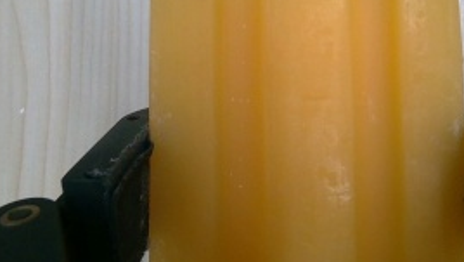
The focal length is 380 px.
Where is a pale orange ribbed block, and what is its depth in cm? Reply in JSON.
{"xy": [307, 101], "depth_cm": 7.7}
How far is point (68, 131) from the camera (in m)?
0.202
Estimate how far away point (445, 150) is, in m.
0.080
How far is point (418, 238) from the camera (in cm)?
7.9
